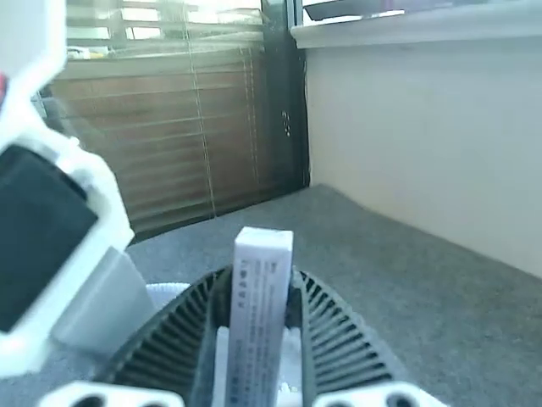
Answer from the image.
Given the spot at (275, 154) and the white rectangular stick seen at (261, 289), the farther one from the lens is the spot at (275, 154).
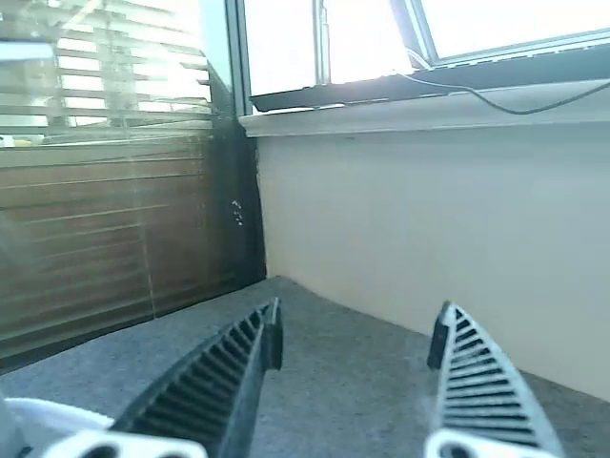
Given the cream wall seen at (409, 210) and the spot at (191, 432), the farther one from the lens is the cream wall seen at (409, 210).
